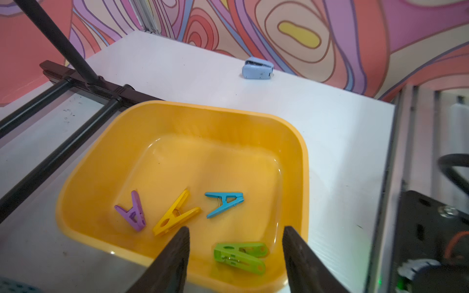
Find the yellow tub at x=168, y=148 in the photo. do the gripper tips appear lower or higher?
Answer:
The gripper tips are lower in the photo.
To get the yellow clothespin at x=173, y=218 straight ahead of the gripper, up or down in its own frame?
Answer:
For pointing at the yellow clothespin at x=173, y=218, the required vertical shift in the gripper's own frame is down.
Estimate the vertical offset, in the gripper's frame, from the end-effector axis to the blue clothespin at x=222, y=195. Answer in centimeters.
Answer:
The up/down offset of the blue clothespin at x=222, y=195 from the tool axis, in the tool frame, is 5.8 centimeters down.
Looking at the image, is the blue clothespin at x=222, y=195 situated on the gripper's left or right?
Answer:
Left!
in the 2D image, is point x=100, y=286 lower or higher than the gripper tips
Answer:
Point x=100, y=286 is lower in the 2D image.
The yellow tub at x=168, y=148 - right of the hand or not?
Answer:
No.
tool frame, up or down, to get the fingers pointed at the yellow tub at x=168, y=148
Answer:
In the tool frame, the vertical direction toward the yellow tub at x=168, y=148 is down.
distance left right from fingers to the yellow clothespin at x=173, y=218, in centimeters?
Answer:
Should be 7.3 centimeters left.
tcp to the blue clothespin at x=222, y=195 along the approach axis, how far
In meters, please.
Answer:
Looks like 0.093 meters.
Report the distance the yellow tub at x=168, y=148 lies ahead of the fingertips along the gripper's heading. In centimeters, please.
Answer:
16.8 centimeters more.
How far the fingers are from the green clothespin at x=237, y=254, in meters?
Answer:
The fingertips are 0.088 meters from the green clothespin at x=237, y=254.
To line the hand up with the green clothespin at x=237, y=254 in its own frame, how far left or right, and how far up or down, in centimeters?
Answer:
Aligning the claw with the green clothespin at x=237, y=254 in gripper coordinates takes 0.1 centimeters right and 7.9 centimeters down.
